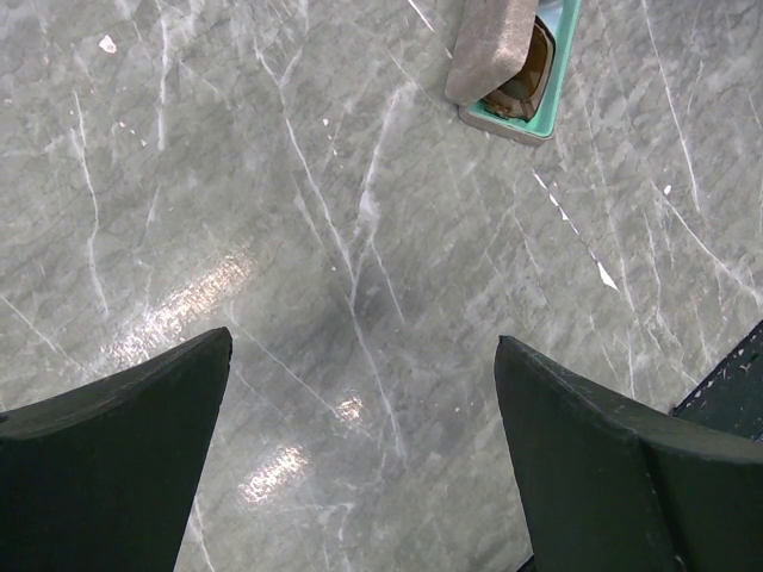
Q: The open case at 490,41, left of the hand or right of it?
A: Right.
Q: How much further along its pointing direction must the tool tip go to reach the level of the open case at 490,41?
A: 181 mm.
